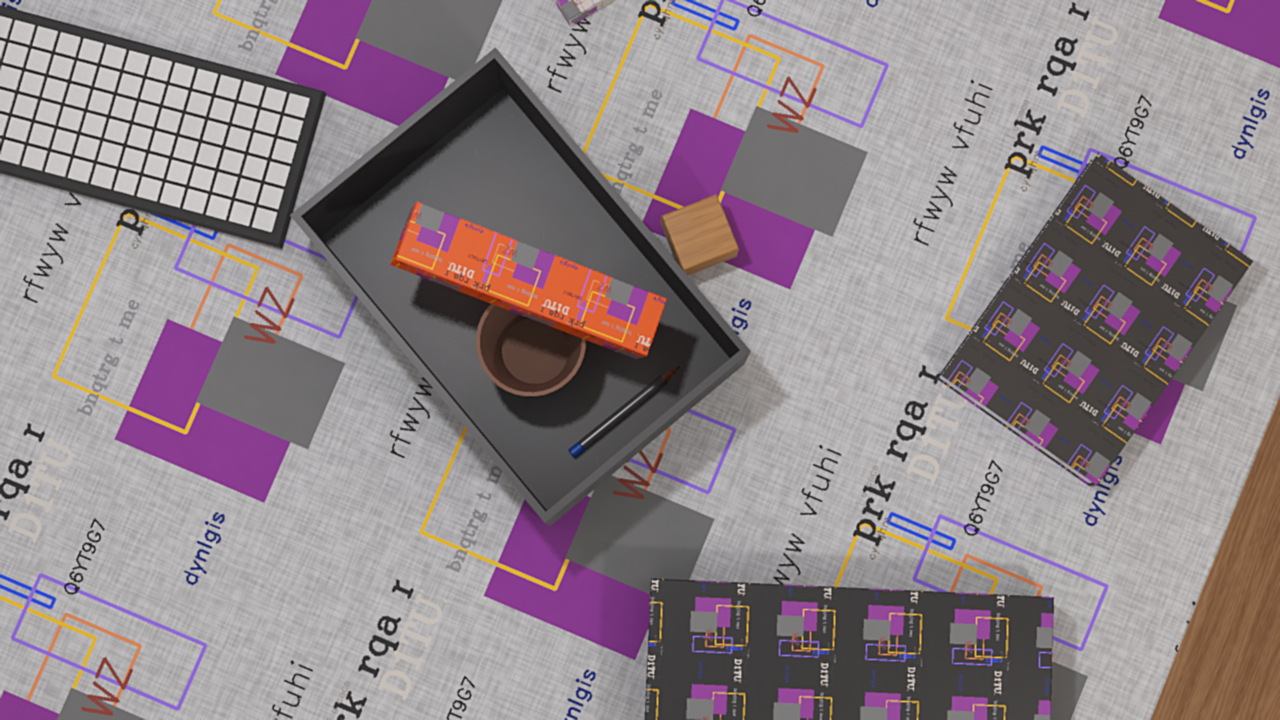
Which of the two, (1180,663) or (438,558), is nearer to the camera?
(438,558)

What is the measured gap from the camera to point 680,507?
6.285ft

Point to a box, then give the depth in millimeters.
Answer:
(528,281), 1794 millimeters

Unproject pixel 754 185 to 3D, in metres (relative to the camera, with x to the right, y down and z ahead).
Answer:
(0.092, -0.140, 1.938)

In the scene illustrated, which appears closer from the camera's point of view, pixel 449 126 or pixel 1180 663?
pixel 449 126

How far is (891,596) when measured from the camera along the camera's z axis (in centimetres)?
185.4

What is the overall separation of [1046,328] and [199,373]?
67.1cm

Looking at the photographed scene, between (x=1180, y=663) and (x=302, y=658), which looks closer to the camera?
(x=302, y=658)

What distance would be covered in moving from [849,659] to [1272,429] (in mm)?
1170

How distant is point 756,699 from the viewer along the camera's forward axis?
184.7 centimetres

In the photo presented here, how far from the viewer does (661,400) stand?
192.0 cm

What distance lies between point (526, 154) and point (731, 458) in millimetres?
293

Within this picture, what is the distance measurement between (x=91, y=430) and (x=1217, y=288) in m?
0.90

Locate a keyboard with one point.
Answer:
[152,127]

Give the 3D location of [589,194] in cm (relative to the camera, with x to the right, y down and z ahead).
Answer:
(-4.0, -13.2, 193.4)

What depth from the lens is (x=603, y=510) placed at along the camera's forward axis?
1.92 m

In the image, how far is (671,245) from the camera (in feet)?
6.24

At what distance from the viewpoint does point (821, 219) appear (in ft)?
6.35

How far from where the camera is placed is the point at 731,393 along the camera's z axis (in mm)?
1923
